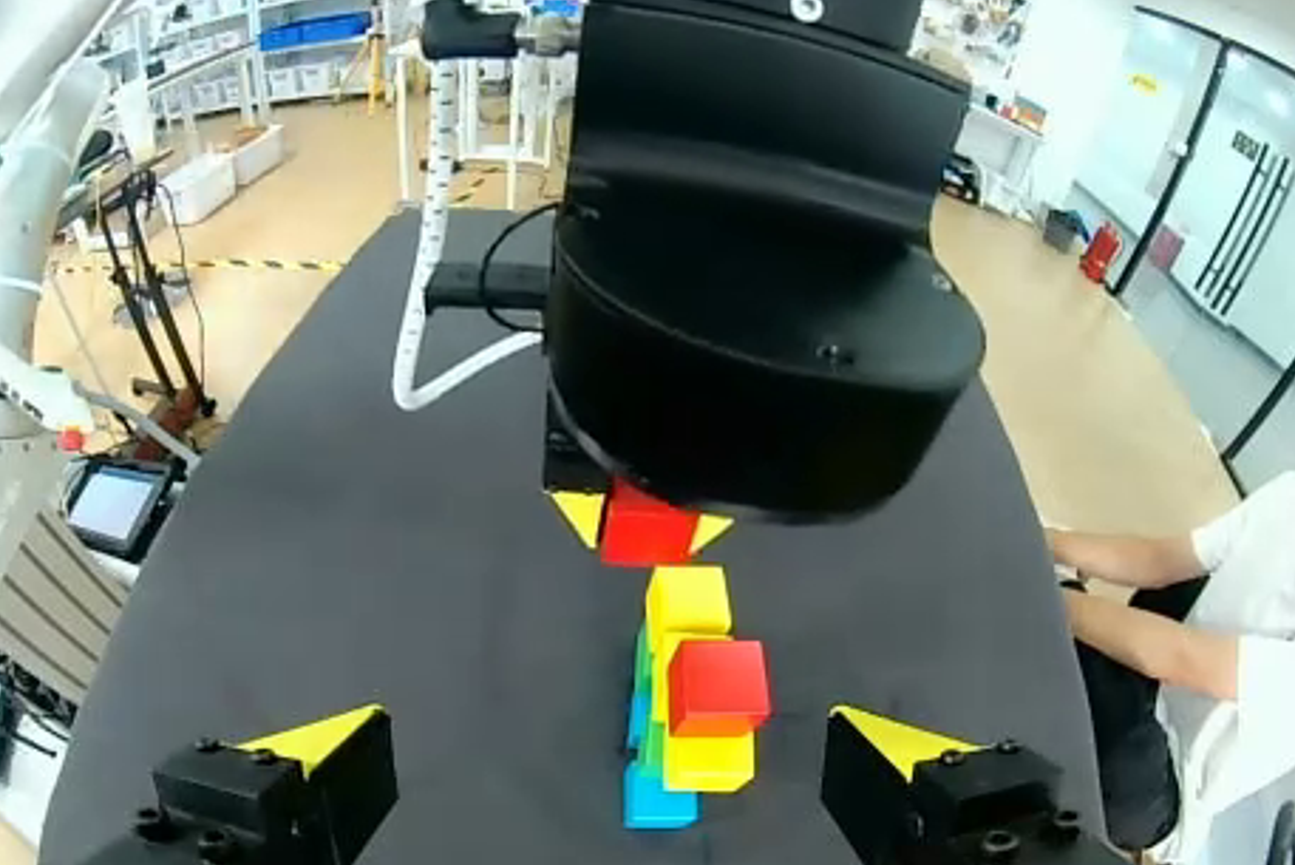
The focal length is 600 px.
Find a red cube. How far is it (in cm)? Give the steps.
Location: (715, 670)
Endpoints: (670, 687), (766, 687)
Size in pixels = 766 - 670 = 96 px
Physical size: about 3.4 cm
Distance from the camera = focal length * physical size / size in pixels = 600 * 3.4 / 96 = 21.2 cm
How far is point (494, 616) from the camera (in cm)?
33.2
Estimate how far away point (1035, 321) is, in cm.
224.3
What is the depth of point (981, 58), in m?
2.626
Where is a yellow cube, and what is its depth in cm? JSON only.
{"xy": [698, 761], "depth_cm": 21.5}
